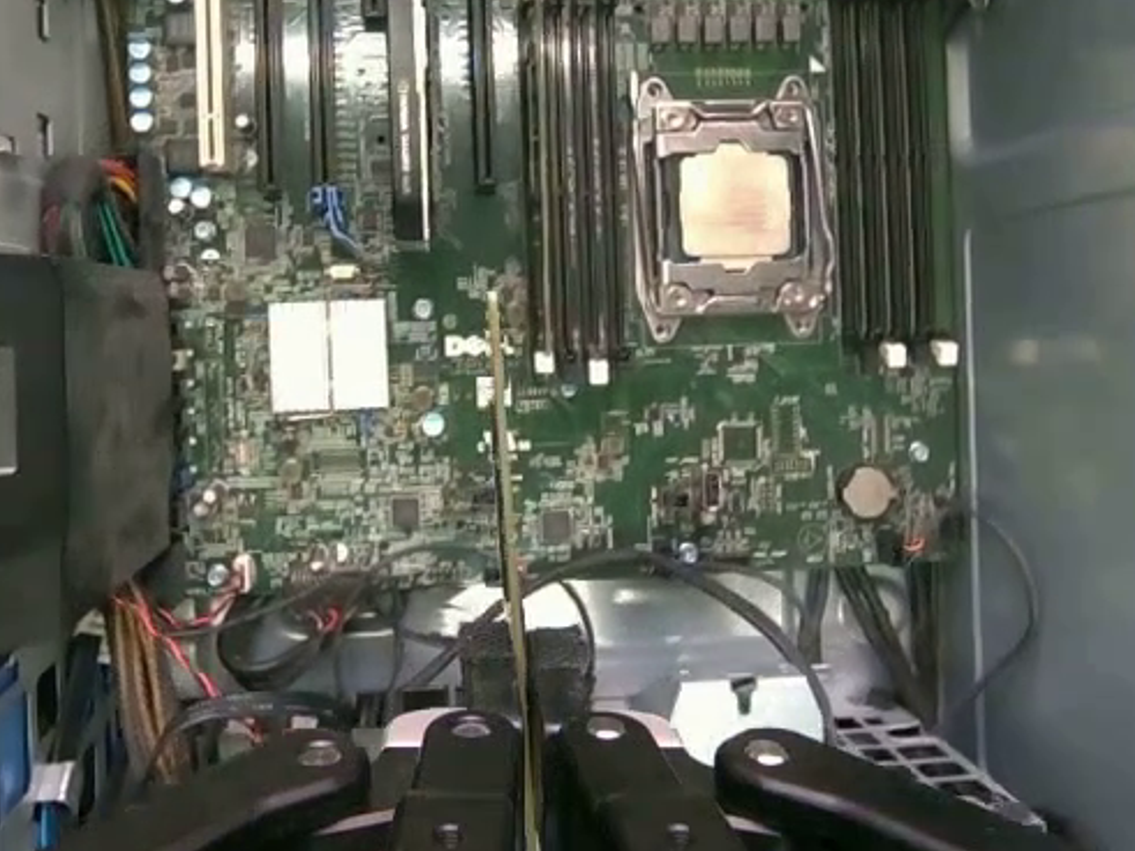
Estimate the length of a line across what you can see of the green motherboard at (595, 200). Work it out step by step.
Actual span ≈ 30.8 cm
Edges: (166, 221), (946, 184)
Span in pixels = √((946 − 166)² + (221 − 184)²) = 781 px
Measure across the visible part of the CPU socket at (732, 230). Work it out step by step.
Actual span ≈ 8.3 cm
Edges: (726, 101), (736, 314)
Span in pixels = √((736 − 726)² + (314 − 101)²) = 213 px
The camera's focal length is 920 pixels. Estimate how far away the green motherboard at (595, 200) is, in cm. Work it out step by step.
Distance = focal length × actual span / span in pixels = 920 × 30.8 / 781 = 36.3 cm
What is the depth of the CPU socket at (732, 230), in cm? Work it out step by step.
Distance = focal length × actual span / span in pixels = 920 × 8.3 / 213 = 35.8 cm
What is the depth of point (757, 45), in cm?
35.9
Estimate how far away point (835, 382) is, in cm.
36.3
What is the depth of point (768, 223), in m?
0.354
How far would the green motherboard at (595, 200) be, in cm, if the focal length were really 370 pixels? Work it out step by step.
Distance = focal length × actual span / span in pixels = 370 × 30.8 / 781 = 14.6 cm
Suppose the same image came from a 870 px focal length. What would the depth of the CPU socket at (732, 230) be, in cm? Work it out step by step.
Distance = focal length × actual span / span in pixels = 870 × 8.3 / 213 = 33.9 cm
